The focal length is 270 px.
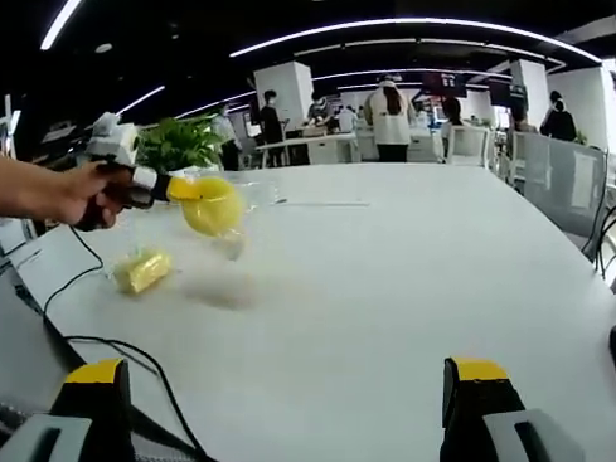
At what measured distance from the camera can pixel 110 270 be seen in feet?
1.49

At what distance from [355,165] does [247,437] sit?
1162mm

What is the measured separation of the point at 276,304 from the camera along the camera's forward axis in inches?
12.22

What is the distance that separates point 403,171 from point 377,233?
0.61m

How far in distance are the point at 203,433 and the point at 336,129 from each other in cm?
435.8

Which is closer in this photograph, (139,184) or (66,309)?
(139,184)

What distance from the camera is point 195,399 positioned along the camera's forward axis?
17.8 cm

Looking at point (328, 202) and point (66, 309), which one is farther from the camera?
point (328, 202)

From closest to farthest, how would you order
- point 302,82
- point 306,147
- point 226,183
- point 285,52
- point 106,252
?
1. point 226,183
2. point 106,252
3. point 306,147
4. point 285,52
5. point 302,82

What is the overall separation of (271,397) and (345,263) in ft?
0.78

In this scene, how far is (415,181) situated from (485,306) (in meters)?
0.65

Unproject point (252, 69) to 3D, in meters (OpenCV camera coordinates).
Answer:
(-1.132, -3.562, 4.969)

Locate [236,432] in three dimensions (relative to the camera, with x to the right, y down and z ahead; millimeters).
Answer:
(-50, 149, 149)

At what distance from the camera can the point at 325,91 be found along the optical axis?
5.62 m

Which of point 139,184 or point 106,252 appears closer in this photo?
point 139,184

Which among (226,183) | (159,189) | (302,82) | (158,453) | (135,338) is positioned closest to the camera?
(158,453)

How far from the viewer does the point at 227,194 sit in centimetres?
33.3

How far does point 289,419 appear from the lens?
0.528ft

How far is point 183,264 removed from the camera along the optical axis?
17.32 inches

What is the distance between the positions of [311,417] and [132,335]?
241 mm

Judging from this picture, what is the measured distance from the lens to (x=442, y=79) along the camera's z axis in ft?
8.42

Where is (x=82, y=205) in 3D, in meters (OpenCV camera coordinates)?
(-0.281, -0.038, 0.245)

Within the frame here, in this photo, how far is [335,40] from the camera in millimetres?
4022
